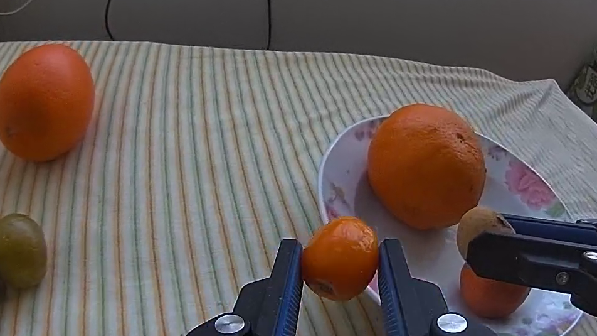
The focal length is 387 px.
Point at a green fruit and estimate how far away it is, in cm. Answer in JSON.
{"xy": [16, 251], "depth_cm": 11.9}
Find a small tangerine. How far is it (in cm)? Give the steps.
Position in the image: (340, 259)
Endpoints: (317, 295), (365, 223)
Span in the image = √((365 − 317)² + (295 − 223)²) = 87 px
Actual span ≈ 2.6 cm
Depth = focal length × actual span ÷ span in the image = 387 × 2.6 ÷ 87 = 11.6 cm
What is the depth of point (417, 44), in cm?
63.0
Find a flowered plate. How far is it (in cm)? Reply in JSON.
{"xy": [537, 196], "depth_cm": 24.8}
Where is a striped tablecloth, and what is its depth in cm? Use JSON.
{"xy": [197, 136], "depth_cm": 23.5}
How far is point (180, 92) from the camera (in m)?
0.262
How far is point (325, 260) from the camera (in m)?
0.108
